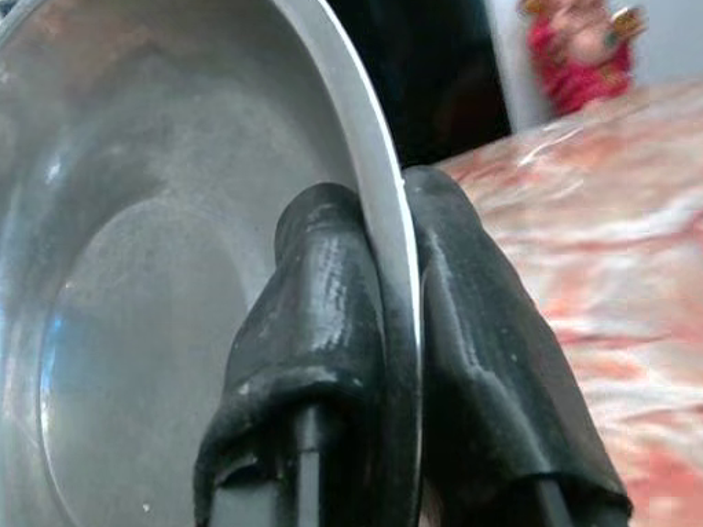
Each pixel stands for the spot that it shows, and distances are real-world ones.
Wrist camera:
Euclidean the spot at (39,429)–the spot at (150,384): 5.3cm
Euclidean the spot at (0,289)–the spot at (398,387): 16.4cm
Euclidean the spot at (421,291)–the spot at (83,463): 12.6cm
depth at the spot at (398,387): 6.3cm
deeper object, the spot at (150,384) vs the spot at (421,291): the spot at (150,384)
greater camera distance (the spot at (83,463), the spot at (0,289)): the spot at (0,289)
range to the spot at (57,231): 17.2cm
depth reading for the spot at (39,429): 16.2cm
